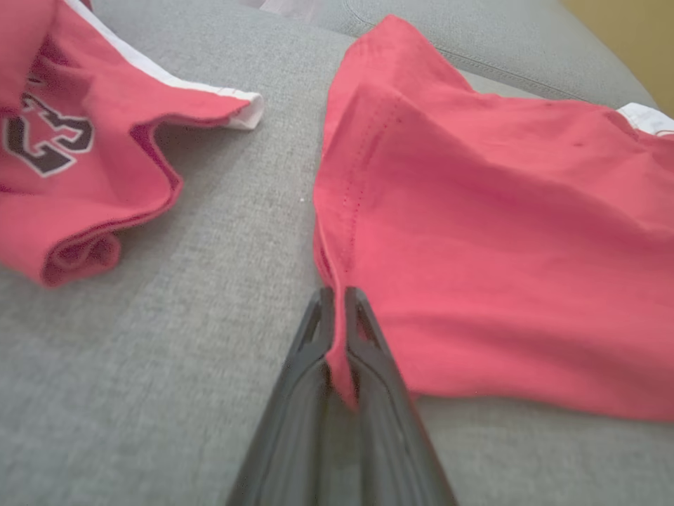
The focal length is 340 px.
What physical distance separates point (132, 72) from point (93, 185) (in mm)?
68

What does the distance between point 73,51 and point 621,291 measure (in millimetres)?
234

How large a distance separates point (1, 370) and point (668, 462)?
19.2 centimetres

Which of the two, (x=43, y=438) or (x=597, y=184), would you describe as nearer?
(x=43, y=438)

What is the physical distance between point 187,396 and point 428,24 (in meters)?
0.506

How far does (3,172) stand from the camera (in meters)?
0.088

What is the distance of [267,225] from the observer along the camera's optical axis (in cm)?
12.0

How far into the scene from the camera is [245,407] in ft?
0.281

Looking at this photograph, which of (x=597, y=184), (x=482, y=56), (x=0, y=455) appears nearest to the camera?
(x=0, y=455)

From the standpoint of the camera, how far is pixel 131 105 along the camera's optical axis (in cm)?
10.2

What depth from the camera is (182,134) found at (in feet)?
0.455

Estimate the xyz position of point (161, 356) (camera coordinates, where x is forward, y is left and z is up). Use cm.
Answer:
(8.8, 4.6, -2.7)

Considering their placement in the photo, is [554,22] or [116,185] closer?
[116,185]

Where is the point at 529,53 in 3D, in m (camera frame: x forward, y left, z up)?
(0.461, -0.257, 0.267)

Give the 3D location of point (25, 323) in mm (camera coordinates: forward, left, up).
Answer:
(86, 81, -18)

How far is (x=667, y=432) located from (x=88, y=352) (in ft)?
0.583

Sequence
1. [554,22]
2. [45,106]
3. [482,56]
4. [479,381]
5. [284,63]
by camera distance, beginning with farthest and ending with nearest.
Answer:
[554,22]
[482,56]
[284,63]
[45,106]
[479,381]

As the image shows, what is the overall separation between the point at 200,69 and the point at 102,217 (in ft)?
0.413

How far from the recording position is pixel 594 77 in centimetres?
47.8

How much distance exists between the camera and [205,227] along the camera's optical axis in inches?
4.50

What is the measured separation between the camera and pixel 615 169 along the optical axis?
18.9 cm

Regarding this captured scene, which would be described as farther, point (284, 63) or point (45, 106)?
point (284, 63)

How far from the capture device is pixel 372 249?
0.120 m
